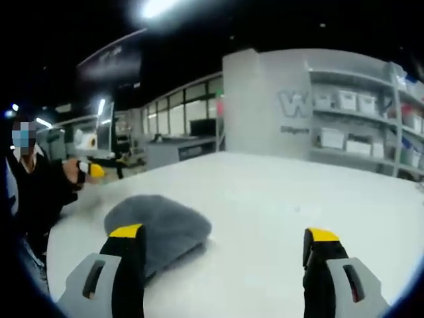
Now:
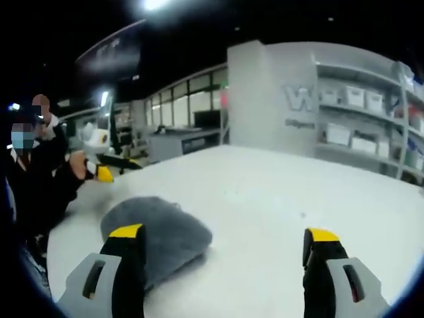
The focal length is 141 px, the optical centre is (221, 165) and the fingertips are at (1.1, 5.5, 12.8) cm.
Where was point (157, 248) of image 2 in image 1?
[161, 236]
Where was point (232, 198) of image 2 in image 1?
[229, 198]
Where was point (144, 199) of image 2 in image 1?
[147, 197]
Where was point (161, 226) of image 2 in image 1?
[164, 218]
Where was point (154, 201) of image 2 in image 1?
[157, 198]
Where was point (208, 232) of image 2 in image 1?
[208, 222]
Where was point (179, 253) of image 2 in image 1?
[181, 239]
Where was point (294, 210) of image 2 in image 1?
[290, 208]
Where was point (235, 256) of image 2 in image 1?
[233, 246]
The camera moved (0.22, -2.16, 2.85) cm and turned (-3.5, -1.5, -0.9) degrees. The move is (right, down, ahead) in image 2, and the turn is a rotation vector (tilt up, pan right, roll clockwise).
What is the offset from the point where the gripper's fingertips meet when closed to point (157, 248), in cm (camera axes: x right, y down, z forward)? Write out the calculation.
Same point in image 1: (161, 236)
Lens distortion: too large to triangulate
Depth ≈ 15.5 cm
Right of the camera ≈ -8.9 cm
Down from the camera ≈ 11.4 cm
Offset = (right, down, depth) - fingertips = (-8.9, 11.4, 15.5) - (1.1, 5.5, 12.8) = (-10.0, 5.9, 2.7) cm
Between the fingers? no
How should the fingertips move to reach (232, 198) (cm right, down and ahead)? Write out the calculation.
Same point in image 1: (229, 198)
Lens distortion: small
Without the rotation = (229, 198) rotated by (3.5, 1.5, 0.9) degrees = (232, 189)
Shift in y = 189 - 198 = -9 px, too small to triangulate
Depth ≈ 38.5 cm
Right of the camera ≈ 3.0 cm
Down from the camera ≈ 9.2 cm
Offset = (right, down, depth) - fingertips = (3.0, 9.2, 38.5) - (1.1, 5.5, 12.8) = (1.9, 3.7, 25.7) cm
Between the fingers? no
